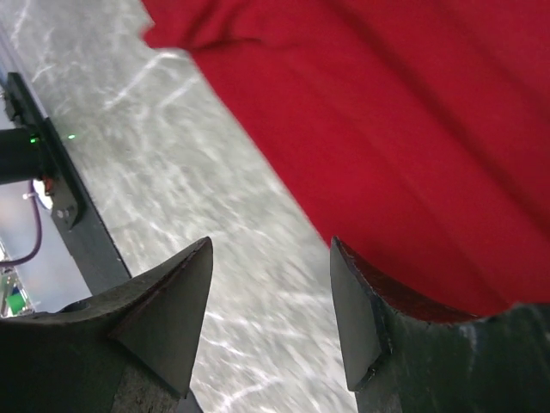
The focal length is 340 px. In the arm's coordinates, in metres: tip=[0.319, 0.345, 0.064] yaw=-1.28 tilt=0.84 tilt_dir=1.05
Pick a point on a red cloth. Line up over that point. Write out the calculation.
Red cloth: pixel (398, 114)
Where the gripper would land: (323, 219)
Gap right in the image ≈ 0.037 m
Gap up in the image ≈ 0.057 m
Image right, in the arm's axes = (cos(yaw), sin(yaw)) = (cos(-1.28), sin(-1.28)) = (0.287, -0.958)
Image up, in the arm's axes = (-sin(yaw), cos(yaw)) = (0.958, 0.287)
Move = gap right × image right + gap up × image up = 0.037 × (0.287, -0.958) + 0.057 × (0.958, 0.287) = (0.065, -0.019) m
Target = tip + move = (0.319, 0.345) + (0.065, -0.019) = (0.384, 0.326) m
Length of the move = √(0.065² + (-0.019)²) = 0.068 m
Lined up before moving (within 0.02 m)? 0.068 ≥ 0.02, so no
